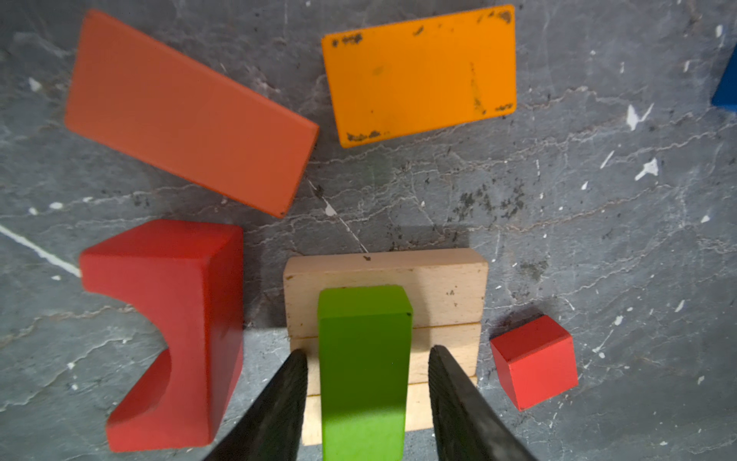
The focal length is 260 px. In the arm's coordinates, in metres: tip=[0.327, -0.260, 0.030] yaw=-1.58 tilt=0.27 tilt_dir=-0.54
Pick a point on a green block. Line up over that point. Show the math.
Green block: at (364, 315)
Spot straight below the gripper: (365, 366)
Error right in the picture ≈ -0.001 m
Error up in the picture ≈ 0.025 m
Picture right, in the arm's axes = (cos(yaw), sin(yaw)) = (cos(-1.58), sin(-1.58)) = (-0.009, -1.000)
Picture up, in the arm's axes = (-sin(yaw), cos(yaw)) = (1.000, -0.009)
Move = error right × picture right + error up × picture up = -0.001 × (-0.009, -1.000) + 0.025 × (1.000, -0.009) = (0.025, 0.001) m
Goal = tip + move = (0.327, -0.260) + (0.025, 0.001) = (0.352, -0.259) m
Length of the move = √(0.025² + 0.001²) = 0.025 m
Already lined up (within 0.02 m)? 0.025 ≥ 0.02, so no
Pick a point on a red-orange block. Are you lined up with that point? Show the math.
Red-orange block: at (533, 352)
Spot straight below the gripper: (365, 366)
Error right in the picture ≈ 0.074 m
Error up in the picture ≈ -0.007 m, ignoring height (the point only appears above the landing spot because of the viewpoint)
Picture right, in the arm's axes = (cos(yaw), sin(yaw)) = (cos(-1.58), sin(-1.58)) = (-0.009, -1.000)
Picture up, in the arm's axes = (-sin(yaw), cos(yaw)) = (1.000, -0.009)
Move = error right × picture right + error up × picture up = 0.074 × (-0.009, -1.000) + (-0.007) × (1.000, -0.009) = (-0.008, -0.074) m
Goal = tip + move = (0.327, -0.260) + (-0.008, -0.074) = (0.319, -0.334) m
Length of the move = √((-0.008)² + (-0.074)²) = 0.074 m
Lined up (within 0.02 m)? 0.074 ≥ 0.02, so no
